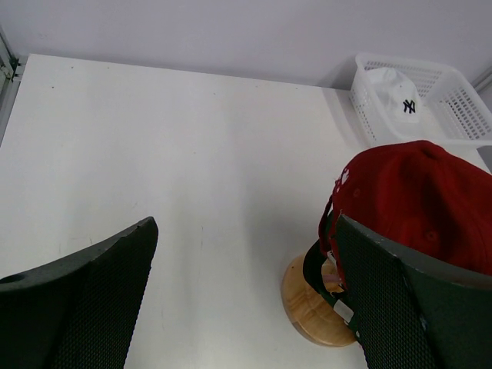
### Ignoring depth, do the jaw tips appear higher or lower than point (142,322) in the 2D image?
higher

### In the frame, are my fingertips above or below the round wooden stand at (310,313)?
above

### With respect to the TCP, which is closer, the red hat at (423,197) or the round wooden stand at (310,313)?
the red hat

